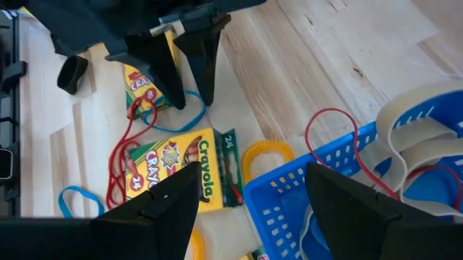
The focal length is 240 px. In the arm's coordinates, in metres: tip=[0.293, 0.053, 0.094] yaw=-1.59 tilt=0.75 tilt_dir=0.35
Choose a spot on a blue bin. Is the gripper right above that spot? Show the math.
Blue bin: at (295, 189)
Where the gripper would land: (276, 186)
Offset right in the picture ≈ 0.011 m
Offset up in the picture ≈ 0.000 m
Picture right, in the arm's axes = (cos(yaw), sin(yaw)) = (cos(-1.59), sin(-1.59)) = (-0.019, -1.000)
Picture up, in the arm's axes = (-sin(yaw), cos(yaw)) = (1.000, -0.019)
Move = offset right * picture right + offset up * picture up = 0.011 * (-0.019, -1.000) + 0.000 * (1.000, -0.019) = (0.000, -0.011) m
Target = tip + move = (0.293, 0.053) + (0.000, -0.011) = (0.293, 0.042) m
Distance to move = sqrt(0.000^2 + (-0.011)^2) = 0.011 m
Lined up (within 0.02 m)? 0.011 < 0.02, so yes
